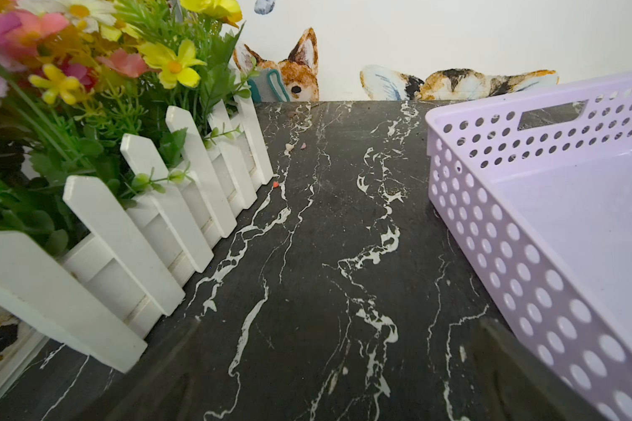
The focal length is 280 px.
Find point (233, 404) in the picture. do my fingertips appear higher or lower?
Higher

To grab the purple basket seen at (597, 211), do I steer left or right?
Right

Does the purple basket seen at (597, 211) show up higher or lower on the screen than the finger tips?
Higher

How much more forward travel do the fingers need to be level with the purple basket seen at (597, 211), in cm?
~14.1 centimeters

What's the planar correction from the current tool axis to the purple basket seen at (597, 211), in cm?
22.2 centimeters right, 4.8 centimeters down

